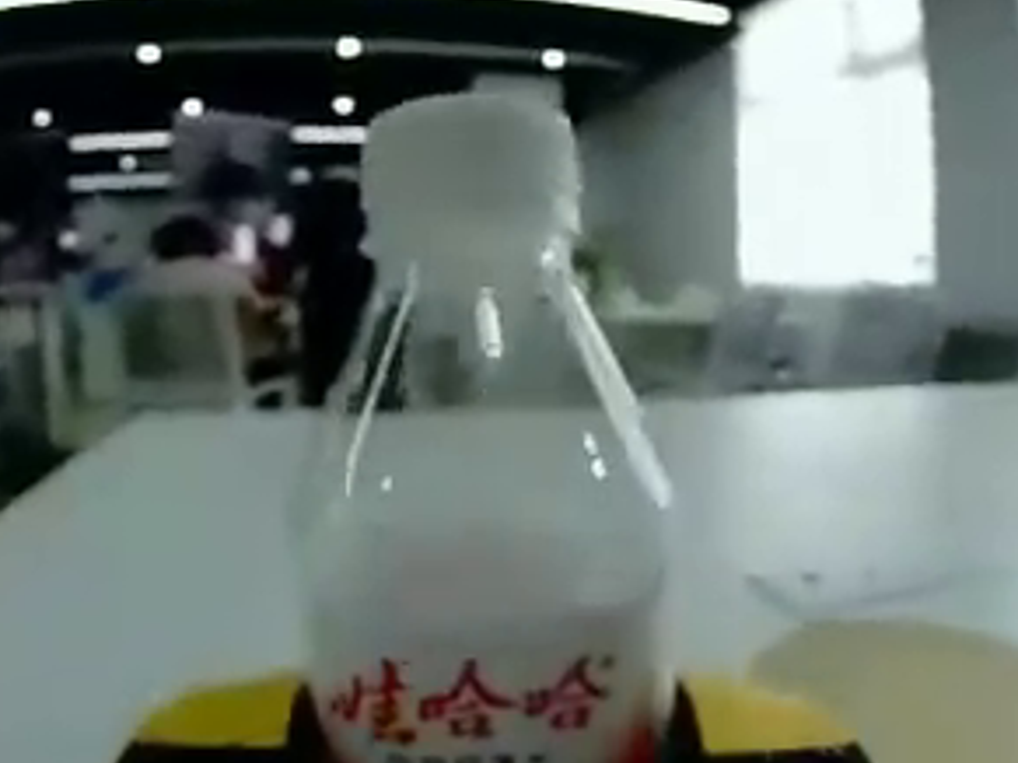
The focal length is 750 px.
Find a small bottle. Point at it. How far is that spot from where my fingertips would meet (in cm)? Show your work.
Where the fingertips would meet: at (473, 651), depth ≈ 12.4 cm
Small bottle: at (484, 488), depth ≈ 8.6 cm
Forward = object depth - fingertip depth = 8.6 - 12.4 = -3.8 cm
Right of the fingertips ≈ 0.2 cm
Down from the fingertips ≈ -3.6 cm
Total distance = √(forward² + right² + down²) = √((-3.8)² + 0.2² + (-3.6)²) = 5.2 cm
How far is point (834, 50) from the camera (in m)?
3.424
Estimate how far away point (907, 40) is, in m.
2.881
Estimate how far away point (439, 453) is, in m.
0.088
